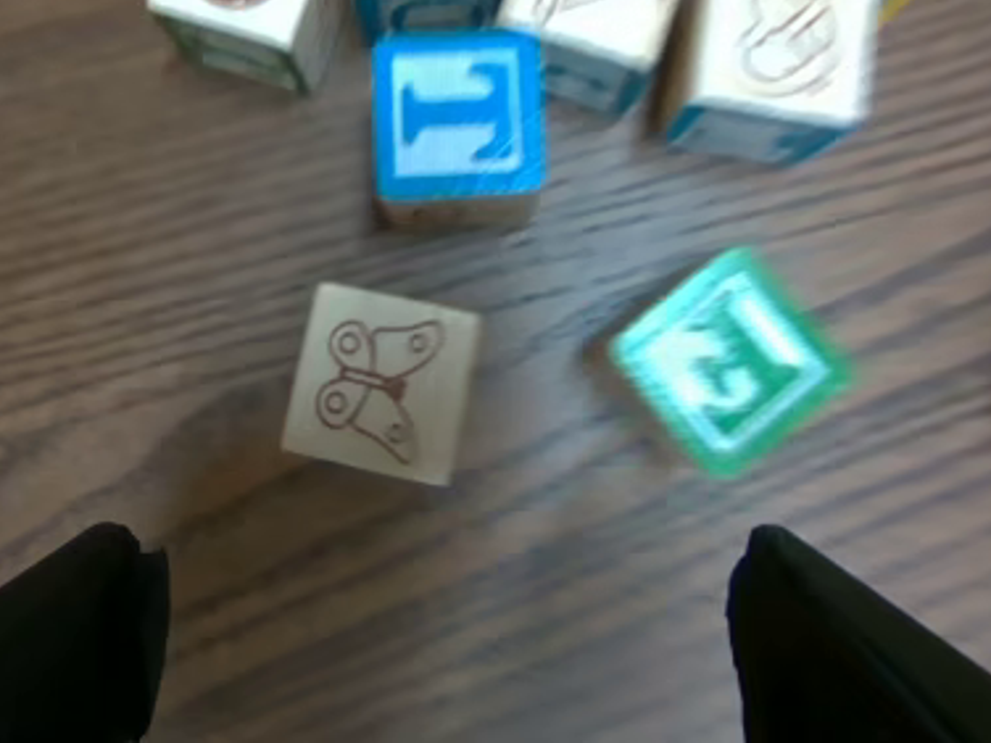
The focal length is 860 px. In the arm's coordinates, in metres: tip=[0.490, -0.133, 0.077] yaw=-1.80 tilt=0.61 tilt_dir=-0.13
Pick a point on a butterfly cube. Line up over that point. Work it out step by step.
Butterfly cube: pixel (380, 380)
Going straight down, the gripper lands at: (437, 492)
Error right in the picture ~ -0.009 m
Error up in the picture ~ 0.021 m
Picture right, in the arm's axes = (cos(yaw), sin(yaw)) = (cos(-1.80), sin(-1.80)) = (-0.227, -0.974)
Picture up, in the arm's axes = (-sin(yaw), cos(yaw)) = (0.974, -0.227)
Move = error right * picture right + error up * picture up = -0.009 * (-0.227, -0.974) + 0.021 * (0.974, -0.227) = (0.022, 0.004) m
New position = tip + move = (0.490, -0.133) + (0.022, 0.004) = (0.512, -0.129) m
Length of the move = sqrt(0.022**2 + 0.004**2) = 0.022 m
Lined up before the move (within 0.02 m)? 0.022 >= 0.02, so no
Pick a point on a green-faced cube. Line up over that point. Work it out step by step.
Green-faced cube: pixel (726, 359)
Going straight down, the gripper lands at: (437, 492)
Error right in the picture ~ 0.050 m
Error up in the picture ~ 0.026 m
Picture right, in the arm's axes = (cos(yaw), sin(yaw)) = (cos(-1.80), sin(-1.80)) = (-0.227, -0.974)
Picture up, in the arm's axes = (-sin(yaw), cos(yaw)) = (0.974, -0.227)
Move = error right * picture right + error up * picture up = 0.050 * (-0.227, -0.974) + 0.026 * (0.974, -0.227) = (0.014, -0.055) m
New position = tip + move = (0.490, -0.133) + (0.014, -0.055) = (0.504, -0.188) m
Length of the move = sqrt(0.014**2 + (-0.055)**2) = 0.057 m
Lined up before the move (within 0.02 m)? 0.057 >= 0.02, so no
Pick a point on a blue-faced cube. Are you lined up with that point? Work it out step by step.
Blue-faced cube: pixel (457, 127)
Going straight down, the gripper lands at: (437, 492)
Error right in the picture ~ 0.004 m
Error up in the picture ~ 0.067 m
Picture right, in the arm's axes = (cos(yaw), sin(yaw)) = (cos(-1.80), sin(-1.80)) = (-0.227, -0.974)
Picture up, in the arm's axes = (-sin(yaw), cos(yaw)) = (0.974, -0.227)
Move = error right * picture right + error up * picture up = 0.004 * (-0.227, -0.974) + 0.067 * (0.974, -0.227) = (0.064, -0.019) m
New position = tip + move = (0.490, -0.133) + (0.064, -0.019) = (0.554, -0.152) m
Length of the move = sqrt(0.064**2 + (-0.019)**2) = 0.067 m
Lined up (within 0.02 m)? 0.067 >= 0.02, so no
